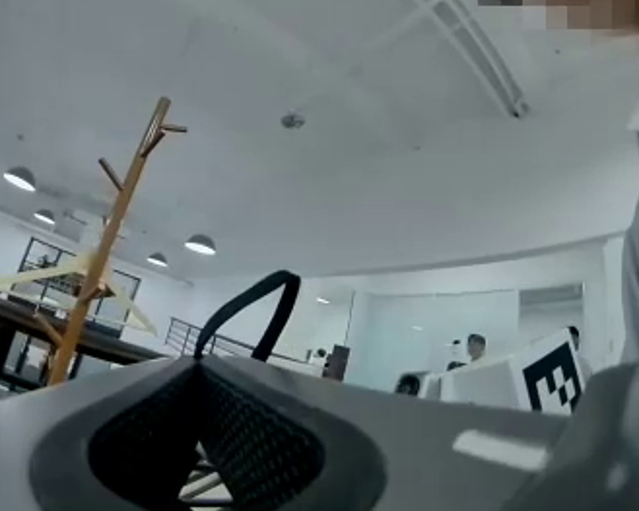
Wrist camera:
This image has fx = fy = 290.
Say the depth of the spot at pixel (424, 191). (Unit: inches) Approx. 136.4 in.
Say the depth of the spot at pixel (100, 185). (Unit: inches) Approx. 180.4 in.
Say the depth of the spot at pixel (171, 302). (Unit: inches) Approx. 273.6 in.
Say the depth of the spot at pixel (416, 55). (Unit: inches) Approx. 93.3 in.
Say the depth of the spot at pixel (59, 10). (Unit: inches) Approx. 57.0 in.
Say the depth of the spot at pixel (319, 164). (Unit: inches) Approx. 158.9 in.
